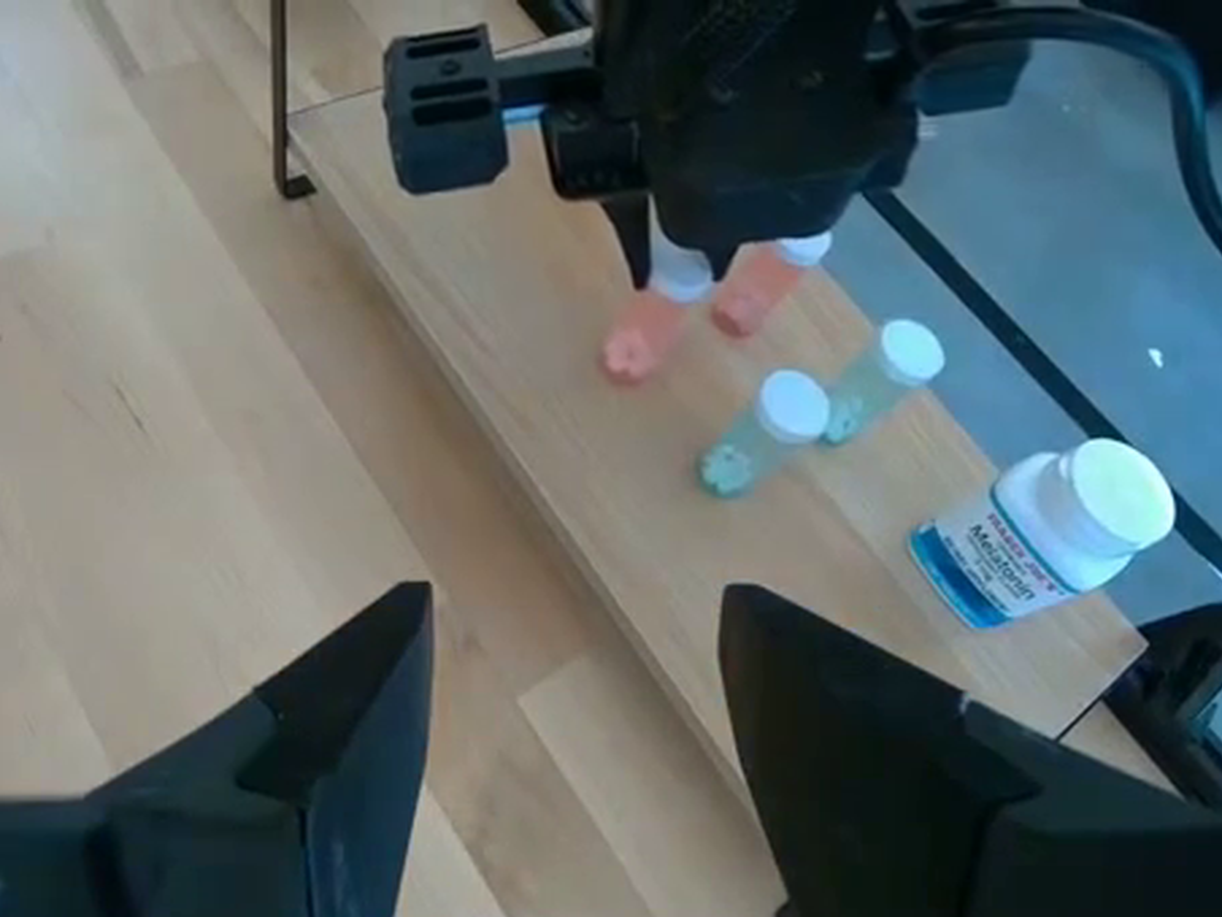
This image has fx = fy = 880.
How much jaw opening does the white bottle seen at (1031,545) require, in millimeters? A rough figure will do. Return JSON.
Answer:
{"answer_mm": 48}
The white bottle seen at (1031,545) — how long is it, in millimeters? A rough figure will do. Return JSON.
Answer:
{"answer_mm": 87}
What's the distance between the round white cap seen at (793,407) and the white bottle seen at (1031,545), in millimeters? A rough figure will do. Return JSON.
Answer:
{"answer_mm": 100}
